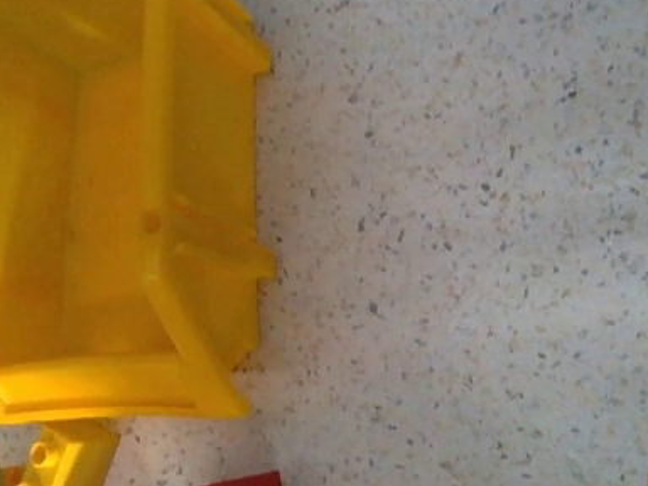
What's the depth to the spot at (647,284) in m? The spot at (647,284) sits about 0.207 m away.
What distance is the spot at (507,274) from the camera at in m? Roughly 0.225 m.
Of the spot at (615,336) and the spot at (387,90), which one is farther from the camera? I'd go with the spot at (387,90).
